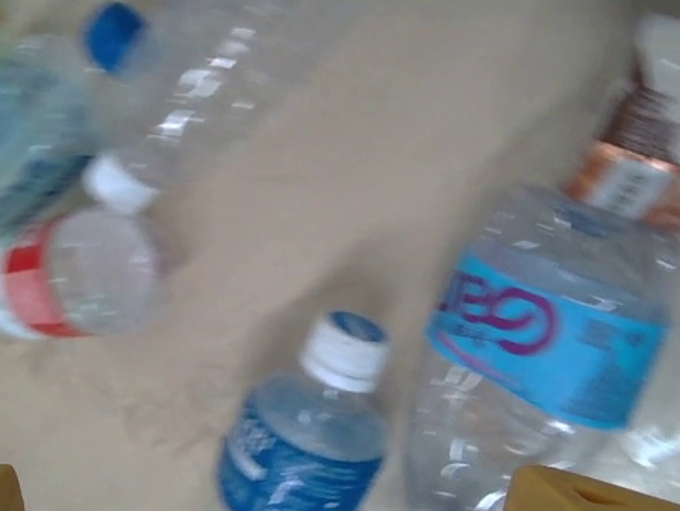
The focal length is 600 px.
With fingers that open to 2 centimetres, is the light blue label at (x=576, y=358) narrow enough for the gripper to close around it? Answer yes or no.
No

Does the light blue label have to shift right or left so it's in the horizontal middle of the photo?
Left

